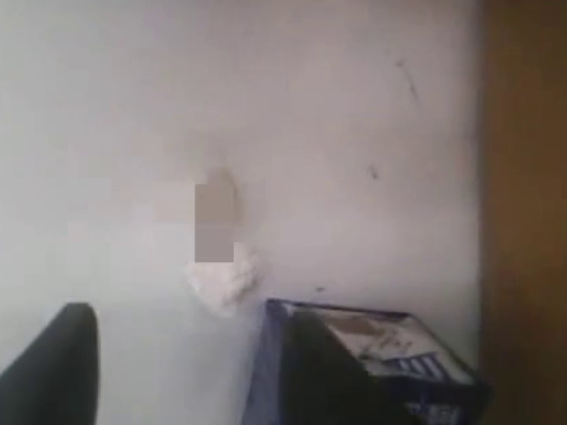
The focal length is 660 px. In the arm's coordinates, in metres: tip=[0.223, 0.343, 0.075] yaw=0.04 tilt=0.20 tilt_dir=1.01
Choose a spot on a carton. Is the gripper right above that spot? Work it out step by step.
Carton: pixel (398, 362)
Spot straight below the gripper: (163, 264)
Error right in the picture ≈ 0.053 m
Error up in the picture ≈ -0.014 m
Picture right, in the arm's axes = (cos(yaw), sin(yaw)) = (cos(0.04), sin(0.04)) = (0.999, 0.040)
Picture up, in the arm's axes = (-sin(yaw), cos(yaw)) = (-0.040, 0.999)
Move = error right × picture right + error up × picture up = 0.053 × (0.999, 0.040) + (-0.014) × (-0.040, 0.999) = (0.054, -0.012) m
Target = tip + move = (0.223, 0.343) + (0.054, -0.012) = (0.277, 0.331) m
Length of the move = √(0.054² + (-0.012)²) = 0.055 m
Lined up (within 0.02 m)? 0.055 ≥ 0.02, so no
